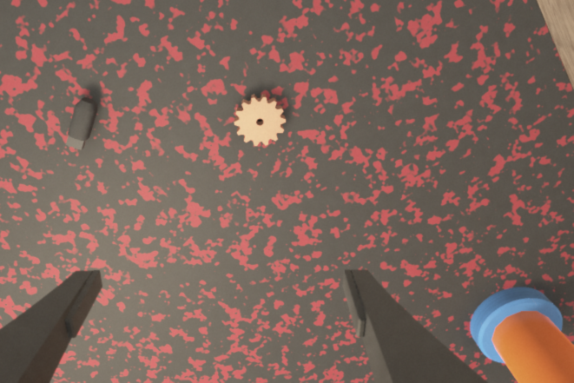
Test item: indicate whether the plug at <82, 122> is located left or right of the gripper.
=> left
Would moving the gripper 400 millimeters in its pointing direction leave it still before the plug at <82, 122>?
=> no
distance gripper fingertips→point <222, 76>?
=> 257 millimeters
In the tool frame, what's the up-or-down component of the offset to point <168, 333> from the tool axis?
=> 273 millimeters down
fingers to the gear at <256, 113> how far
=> 246 millimeters
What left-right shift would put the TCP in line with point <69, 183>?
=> 164 millimeters left
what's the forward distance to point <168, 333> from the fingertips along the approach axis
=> 253 millimeters
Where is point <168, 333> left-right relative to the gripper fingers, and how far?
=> 88 millimeters left
